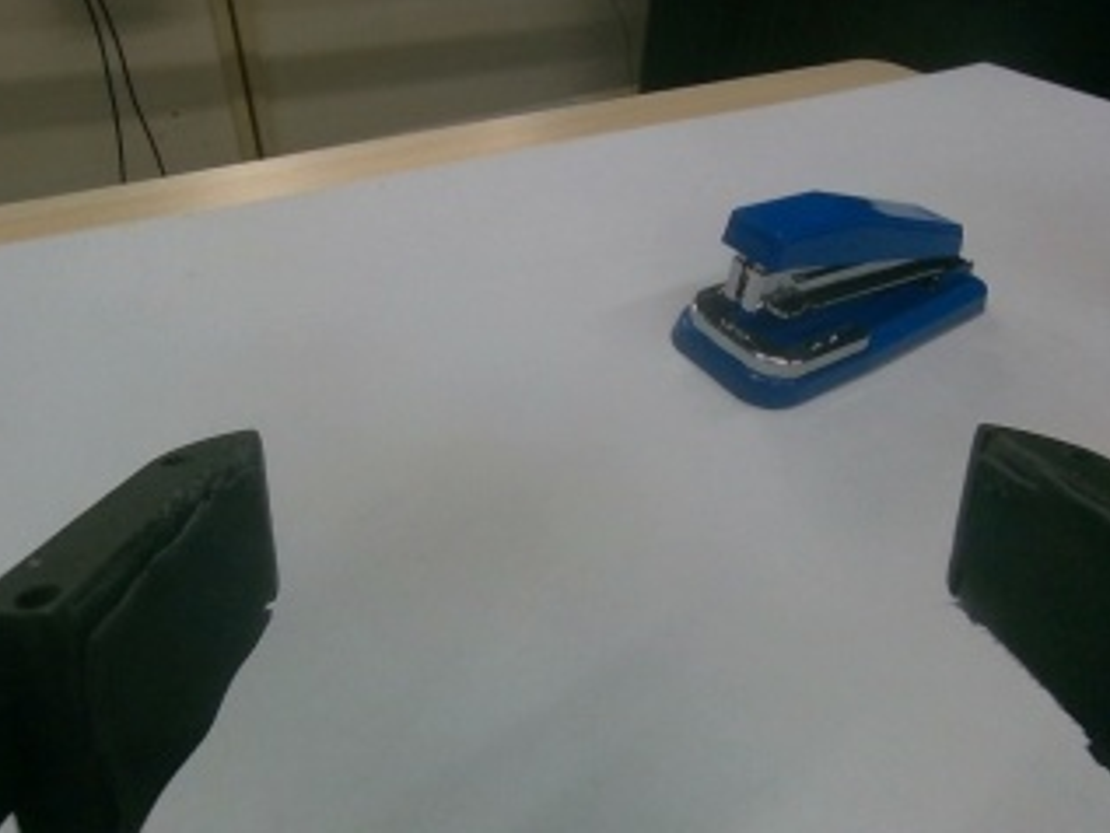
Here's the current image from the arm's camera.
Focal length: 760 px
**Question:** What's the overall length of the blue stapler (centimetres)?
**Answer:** 11.3 cm

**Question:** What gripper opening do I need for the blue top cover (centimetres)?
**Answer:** 2.3 cm

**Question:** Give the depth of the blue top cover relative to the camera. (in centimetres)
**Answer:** 24.2 cm

